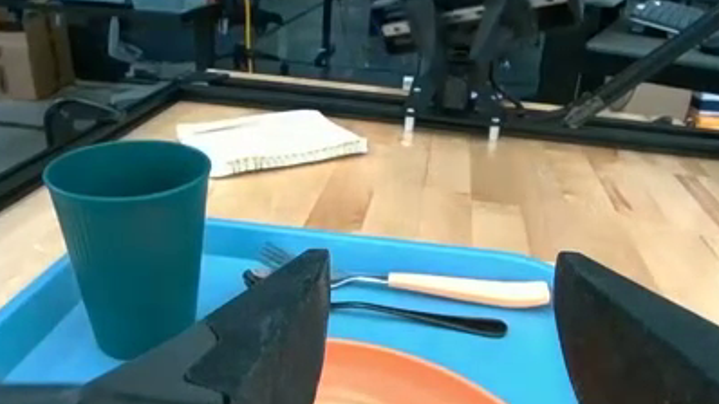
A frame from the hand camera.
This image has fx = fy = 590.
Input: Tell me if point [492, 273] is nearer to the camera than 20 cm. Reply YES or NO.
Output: NO
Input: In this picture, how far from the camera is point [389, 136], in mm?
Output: Around 729 mm.
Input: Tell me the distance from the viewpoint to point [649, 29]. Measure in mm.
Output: About 1142 mm from the camera.
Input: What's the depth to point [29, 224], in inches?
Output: 18.5 in.
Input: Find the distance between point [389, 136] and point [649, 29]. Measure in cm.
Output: 73.9 cm
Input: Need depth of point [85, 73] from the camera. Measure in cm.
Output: The camera is 336.4 cm from point [85, 73].
